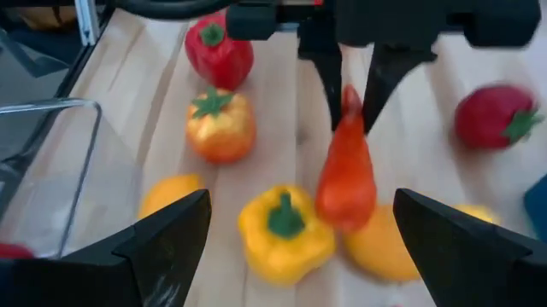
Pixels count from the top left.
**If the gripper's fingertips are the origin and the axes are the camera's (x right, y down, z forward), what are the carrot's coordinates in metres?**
0.032, 0.001, 0.062

